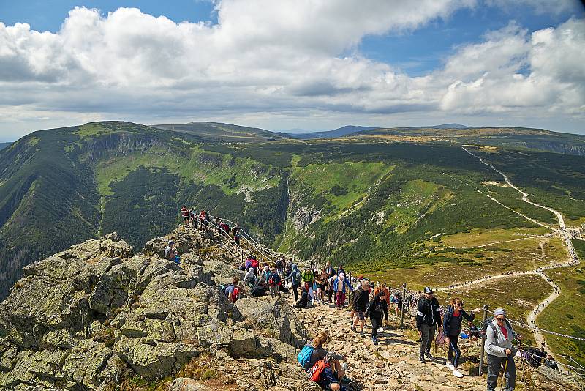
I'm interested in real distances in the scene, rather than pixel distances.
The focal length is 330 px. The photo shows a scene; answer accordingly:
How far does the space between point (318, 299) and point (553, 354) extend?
3567 centimetres

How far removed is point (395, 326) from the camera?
780 inches

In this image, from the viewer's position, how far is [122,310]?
1702 cm

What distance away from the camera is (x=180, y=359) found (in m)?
12.3

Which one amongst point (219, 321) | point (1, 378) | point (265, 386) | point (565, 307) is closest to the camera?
point (265, 386)

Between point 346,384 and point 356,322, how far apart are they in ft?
21.1

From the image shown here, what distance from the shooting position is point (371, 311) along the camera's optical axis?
55.7 feet

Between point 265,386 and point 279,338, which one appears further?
point 279,338

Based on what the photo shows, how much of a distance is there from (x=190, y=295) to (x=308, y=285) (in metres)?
11.0

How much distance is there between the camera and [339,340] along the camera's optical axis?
17.4 m

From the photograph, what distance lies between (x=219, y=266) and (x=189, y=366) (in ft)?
58.0

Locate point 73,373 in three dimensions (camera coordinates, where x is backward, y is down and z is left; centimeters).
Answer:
(-1427, 777, 956)

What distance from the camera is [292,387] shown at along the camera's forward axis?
10.8 metres

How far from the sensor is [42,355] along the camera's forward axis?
16.9 meters

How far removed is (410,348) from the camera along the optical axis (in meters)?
16.4

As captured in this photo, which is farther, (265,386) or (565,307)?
(565,307)

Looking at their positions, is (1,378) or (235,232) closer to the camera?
(1,378)

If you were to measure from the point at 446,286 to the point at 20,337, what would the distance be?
206 feet

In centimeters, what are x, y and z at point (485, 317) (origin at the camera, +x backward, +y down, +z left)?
(-1334, 497, -786)

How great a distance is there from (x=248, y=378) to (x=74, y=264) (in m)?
16.6

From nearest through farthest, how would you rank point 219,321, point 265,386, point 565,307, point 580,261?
point 265,386, point 219,321, point 565,307, point 580,261

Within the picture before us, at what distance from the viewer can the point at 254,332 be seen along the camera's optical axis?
13.4m

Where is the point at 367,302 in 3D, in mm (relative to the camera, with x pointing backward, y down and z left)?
(-17797, 5792, -4080)
